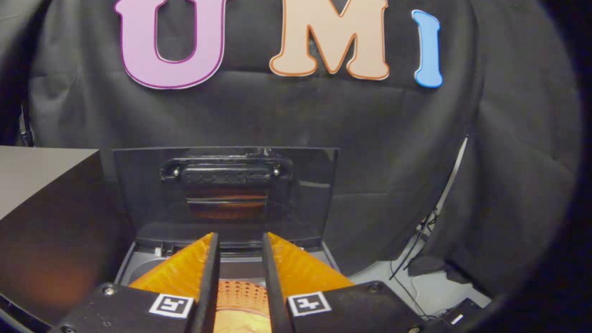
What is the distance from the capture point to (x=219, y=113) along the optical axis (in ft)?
1.651

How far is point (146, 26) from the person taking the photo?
0.359 meters

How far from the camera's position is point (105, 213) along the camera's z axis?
0.905 feet

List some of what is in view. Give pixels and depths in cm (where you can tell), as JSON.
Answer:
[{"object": "washer", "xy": [235, 276], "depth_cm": 34.9}, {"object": "drum", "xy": [240, 316]}, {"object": "black cloth wall", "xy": [242, 112], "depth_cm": 51.2}, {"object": "dark handle", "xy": [225, 169], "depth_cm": 31.9}]

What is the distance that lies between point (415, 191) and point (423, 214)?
0.200 m

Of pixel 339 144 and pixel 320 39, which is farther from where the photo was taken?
pixel 339 144

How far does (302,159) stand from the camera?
1.159 ft

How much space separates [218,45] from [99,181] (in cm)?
39.6

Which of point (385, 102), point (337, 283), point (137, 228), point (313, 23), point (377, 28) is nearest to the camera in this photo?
point (337, 283)

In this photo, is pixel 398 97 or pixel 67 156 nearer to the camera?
pixel 67 156

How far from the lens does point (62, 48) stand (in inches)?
11.71

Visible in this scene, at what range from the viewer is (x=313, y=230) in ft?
1.351

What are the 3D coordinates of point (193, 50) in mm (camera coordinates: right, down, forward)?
(-219, -296, 419)

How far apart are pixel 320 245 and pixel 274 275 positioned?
1.135 feet

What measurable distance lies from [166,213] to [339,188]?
48.2cm

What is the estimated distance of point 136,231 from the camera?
1.087 feet

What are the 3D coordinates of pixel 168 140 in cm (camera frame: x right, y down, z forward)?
(-31.4, -7.0, 51.1)

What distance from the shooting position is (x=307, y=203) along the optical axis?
0.387m
